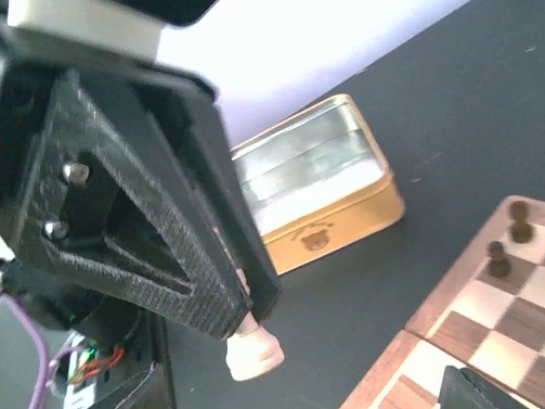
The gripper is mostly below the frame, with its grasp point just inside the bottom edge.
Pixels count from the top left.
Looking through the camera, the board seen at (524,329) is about 269 mm away.
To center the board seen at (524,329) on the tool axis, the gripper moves 143 mm to the right and 95 mm down.
